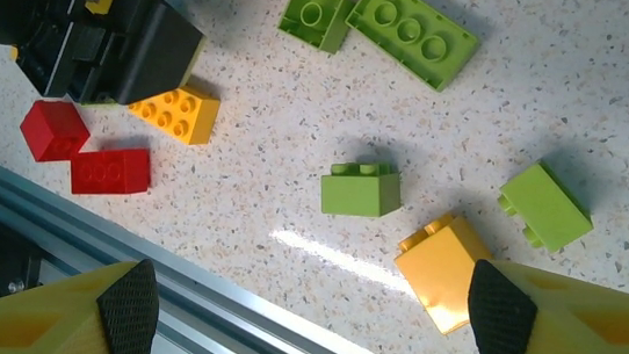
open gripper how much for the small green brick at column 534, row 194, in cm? 2.0 cm
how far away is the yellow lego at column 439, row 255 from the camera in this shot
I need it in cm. 20.0 cm
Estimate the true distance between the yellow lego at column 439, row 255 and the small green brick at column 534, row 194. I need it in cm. 4.8 cm
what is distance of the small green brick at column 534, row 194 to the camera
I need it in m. 0.183 m
